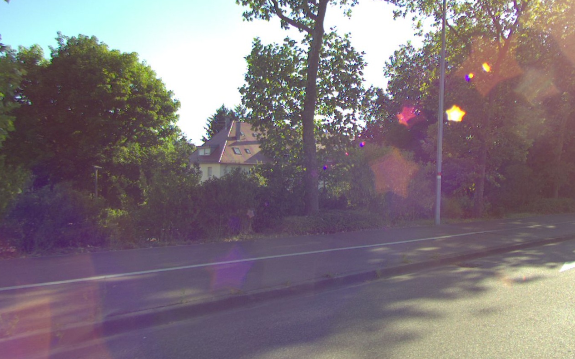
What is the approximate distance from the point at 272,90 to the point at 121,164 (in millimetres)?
19494

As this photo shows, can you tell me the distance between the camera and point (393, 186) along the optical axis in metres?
14.8

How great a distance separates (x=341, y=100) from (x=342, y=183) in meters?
3.24

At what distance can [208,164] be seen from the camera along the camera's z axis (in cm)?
6403

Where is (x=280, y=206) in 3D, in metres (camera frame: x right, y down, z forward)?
(-0.18, 0.71, 12.35)

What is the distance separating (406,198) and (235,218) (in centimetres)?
839

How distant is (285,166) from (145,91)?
21.2 meters

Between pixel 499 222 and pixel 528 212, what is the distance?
6.11 metres

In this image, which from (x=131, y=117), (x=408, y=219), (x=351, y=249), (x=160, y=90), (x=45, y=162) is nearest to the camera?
(x=351, y=249)

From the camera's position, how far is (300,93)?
40.4 feet

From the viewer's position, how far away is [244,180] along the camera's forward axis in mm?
13331

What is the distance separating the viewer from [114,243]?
8709 millimetres

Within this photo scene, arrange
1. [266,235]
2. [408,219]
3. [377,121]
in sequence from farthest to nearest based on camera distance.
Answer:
[377,121], [408,219], [266,235]

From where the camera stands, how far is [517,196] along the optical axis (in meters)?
23.1

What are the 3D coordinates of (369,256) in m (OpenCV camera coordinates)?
(1.56, 1.40, 8.57)

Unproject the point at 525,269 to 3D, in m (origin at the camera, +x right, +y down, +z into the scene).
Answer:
(4.34, 1.58, 8.26)

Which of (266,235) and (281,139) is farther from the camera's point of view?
(281,139)

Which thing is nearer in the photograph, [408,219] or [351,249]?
[351,249]

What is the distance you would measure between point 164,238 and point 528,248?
28.7 ft

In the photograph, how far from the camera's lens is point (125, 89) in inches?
1113

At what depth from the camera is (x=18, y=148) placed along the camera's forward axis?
29.3 m

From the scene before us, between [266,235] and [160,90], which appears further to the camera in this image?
[160,90]

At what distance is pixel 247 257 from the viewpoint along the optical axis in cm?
785
